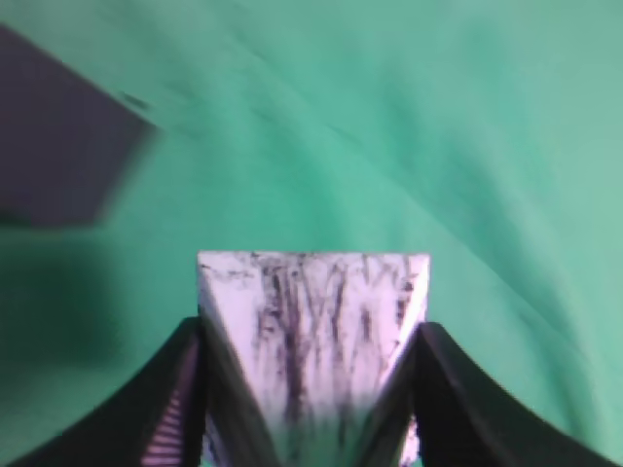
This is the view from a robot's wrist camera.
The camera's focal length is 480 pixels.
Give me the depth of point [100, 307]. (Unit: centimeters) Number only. 25.1
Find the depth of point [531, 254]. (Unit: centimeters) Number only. 27.6
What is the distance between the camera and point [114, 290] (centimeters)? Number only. 25.2
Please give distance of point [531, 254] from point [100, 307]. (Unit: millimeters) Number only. 239
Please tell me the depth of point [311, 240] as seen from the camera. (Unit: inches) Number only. 10.5
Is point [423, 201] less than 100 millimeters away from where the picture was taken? No
